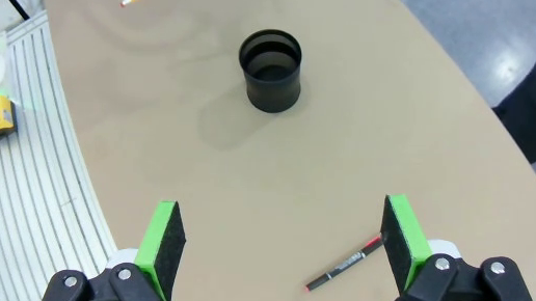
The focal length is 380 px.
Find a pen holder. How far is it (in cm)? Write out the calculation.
Position in the image: (270, 54)
Opposite edges: (270, 29), (270, 112)
Span in the image = 112 − 29 = 83 px
Actual span ≈ 12.0 cm
Depth = focal length × actual span ÷ span in the image = 380 × 12.0 ÷ 83 = 54.9 cm
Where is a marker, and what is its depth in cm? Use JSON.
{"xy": [353, 260], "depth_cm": 45.6}
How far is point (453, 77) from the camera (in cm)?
57.1
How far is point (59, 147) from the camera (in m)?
0.690
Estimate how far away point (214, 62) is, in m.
0.601
